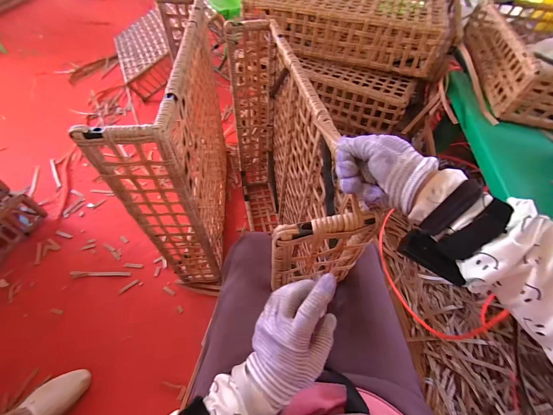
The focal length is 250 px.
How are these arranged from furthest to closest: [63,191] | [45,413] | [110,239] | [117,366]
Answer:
[63,191] → [110,239] → [117,366] → [45,413]

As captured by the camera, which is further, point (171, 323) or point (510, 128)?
point (171, 323)

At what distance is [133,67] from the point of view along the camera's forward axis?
4.586ft

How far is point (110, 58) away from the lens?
167.5 centimetres

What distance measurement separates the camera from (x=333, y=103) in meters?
0.853

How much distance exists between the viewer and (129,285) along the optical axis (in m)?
0.825

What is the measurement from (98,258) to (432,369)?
45.28 inches

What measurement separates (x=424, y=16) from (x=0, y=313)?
1598 millimetres

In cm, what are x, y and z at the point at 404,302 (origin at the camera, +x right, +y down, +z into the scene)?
(42.8, 31.7, 82.2)

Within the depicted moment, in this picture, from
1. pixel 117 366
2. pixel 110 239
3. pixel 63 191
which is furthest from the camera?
pixel 63 191

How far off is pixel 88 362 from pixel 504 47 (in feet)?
5.010

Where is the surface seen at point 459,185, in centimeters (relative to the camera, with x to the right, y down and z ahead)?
(17.0, -2.0, 23.0)

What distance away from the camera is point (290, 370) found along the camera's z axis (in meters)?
0.241

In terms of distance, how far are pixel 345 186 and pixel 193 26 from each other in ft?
1.968

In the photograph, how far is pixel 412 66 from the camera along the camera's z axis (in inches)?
30.03

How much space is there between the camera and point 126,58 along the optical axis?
1462 millimetres

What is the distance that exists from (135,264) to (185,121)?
0.650 metres

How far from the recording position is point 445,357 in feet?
2.413

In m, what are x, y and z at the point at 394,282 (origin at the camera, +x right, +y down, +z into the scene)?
(0.424, 0.270, 0.889)

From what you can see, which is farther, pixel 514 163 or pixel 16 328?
pixel 16 328

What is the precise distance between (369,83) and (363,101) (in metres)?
0.067

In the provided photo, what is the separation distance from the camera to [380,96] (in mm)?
777

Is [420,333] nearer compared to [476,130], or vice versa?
[476,130]
